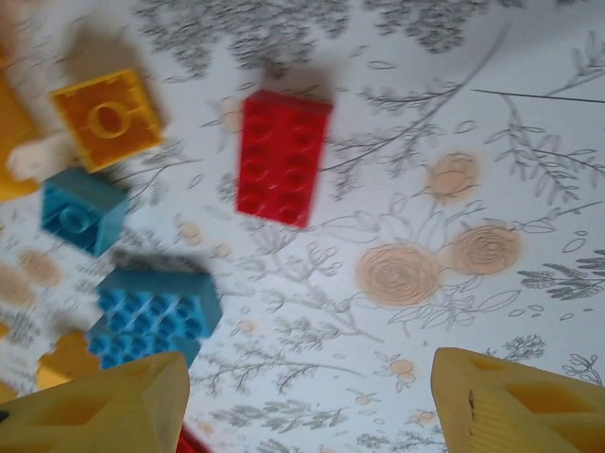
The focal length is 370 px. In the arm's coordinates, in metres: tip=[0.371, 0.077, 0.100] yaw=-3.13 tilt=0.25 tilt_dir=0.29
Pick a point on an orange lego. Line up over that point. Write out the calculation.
Orange lego: pixel (106, 119)
Going straight down, the gripper lands at: (351, 213)
Error right in the image ≈ -0.098 m
Error up in the image ≈ 0.044 m
Image right, in the arm's axes = (cos(yaw), sin(yaw)) = (cos(-3.13), sin(-3.13)) = (-1.000, -0.012)
Image up, in the arm's axes = (-sin(yaw), cos(yaw)) = (0.012, -1.000)
Move = error right × image right + error up × image up = -0.098 × (-1.000, -0.012) + 0.044 × (0.012, -1.000) = (0.099, -0.043) m
Target = tip + move = (0.371, 0.077) + (0.099, -0.043) = (0.470, 0.034) m
Length of the move = √(0.099² + (-0.043)²) = 0.108 m
Lined up before moving (within 0.02 m)? 0.108 ≥ 0.02, so no
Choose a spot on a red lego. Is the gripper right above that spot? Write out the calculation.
Red lego: pixel (285, 158)
Going straight down, the gripper lands at: (351, 213)
Error right in the image ≈ -0.024 m
Error up in the image ≈ 0.032 m
Image right, in the arm's axes = (cos(yaw), sin(yaw)) = (cos(-3.13), sin(-3.13)) = (-1.000, -0.012)
Image up, in the arm's axes = (-sin(yaw), cos(yaw)) = (0.012, -1.000)
Move = error right × image right + error up × image up = -0.024 × (-1.000, -0.012) + 0.032 × (0.012, -1.000) = (0.024, -0.032) m
Target = tip + move = (0.371, 0.077) + (0.024, -0.032) = (0.395, 0.045) m
Length of the move = √(0.024² + (-0.032)²) = 0.040 m
Lined up (within 0.02 m)? 0.040 ≥ 0.02, so no
